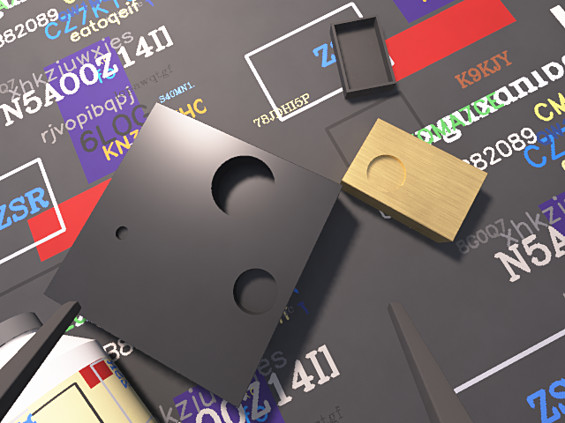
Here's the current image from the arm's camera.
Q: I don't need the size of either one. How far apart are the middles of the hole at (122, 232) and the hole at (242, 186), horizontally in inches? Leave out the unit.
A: 3.6
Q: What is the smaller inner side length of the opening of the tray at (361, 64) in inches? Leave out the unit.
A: 1.5
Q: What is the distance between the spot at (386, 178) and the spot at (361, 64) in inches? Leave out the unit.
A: 4.3
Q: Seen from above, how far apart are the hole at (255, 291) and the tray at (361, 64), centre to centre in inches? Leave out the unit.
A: 8.4
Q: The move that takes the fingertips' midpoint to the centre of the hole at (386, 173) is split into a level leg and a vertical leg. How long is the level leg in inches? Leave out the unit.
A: 4.6
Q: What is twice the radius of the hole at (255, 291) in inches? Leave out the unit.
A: 1.2
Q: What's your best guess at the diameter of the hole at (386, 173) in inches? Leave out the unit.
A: 1.1
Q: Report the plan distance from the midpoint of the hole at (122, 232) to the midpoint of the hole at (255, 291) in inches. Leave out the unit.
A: 4.1
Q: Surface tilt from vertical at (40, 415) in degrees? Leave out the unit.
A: 60
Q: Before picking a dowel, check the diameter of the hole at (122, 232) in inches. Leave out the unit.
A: 0.4
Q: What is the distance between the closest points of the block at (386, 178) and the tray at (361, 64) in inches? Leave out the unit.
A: 1.3
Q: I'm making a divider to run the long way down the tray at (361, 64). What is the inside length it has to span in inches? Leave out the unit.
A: 2.5
